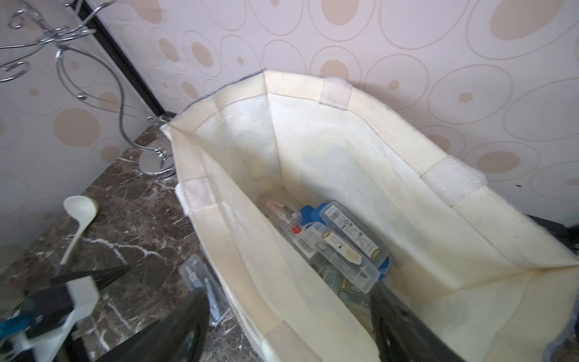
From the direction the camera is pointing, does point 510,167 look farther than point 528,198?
No

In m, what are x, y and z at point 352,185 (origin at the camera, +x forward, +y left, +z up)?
(0.330, -0.105, -0.009)

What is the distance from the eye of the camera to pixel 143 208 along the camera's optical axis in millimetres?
534

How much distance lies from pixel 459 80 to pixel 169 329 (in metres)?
0.44

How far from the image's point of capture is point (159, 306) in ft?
1.34

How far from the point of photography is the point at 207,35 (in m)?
0.46

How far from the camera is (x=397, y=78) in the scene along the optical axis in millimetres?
355

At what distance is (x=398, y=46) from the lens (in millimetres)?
319

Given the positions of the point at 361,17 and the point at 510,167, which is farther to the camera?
the point at 510,167

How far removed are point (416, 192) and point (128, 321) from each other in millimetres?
548

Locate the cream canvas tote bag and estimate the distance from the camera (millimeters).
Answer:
[391,150], 222 millimeters

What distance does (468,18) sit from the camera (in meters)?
0.26

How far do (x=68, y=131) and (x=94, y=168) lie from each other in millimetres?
120

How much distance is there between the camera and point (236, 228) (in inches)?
8.37

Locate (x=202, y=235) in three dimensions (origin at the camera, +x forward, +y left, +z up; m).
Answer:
(0.185, 0.079, -0.048)

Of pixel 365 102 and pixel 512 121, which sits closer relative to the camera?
pixel 365 102

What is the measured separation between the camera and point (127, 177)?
59.7 centimetres

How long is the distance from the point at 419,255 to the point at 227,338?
0.34 m
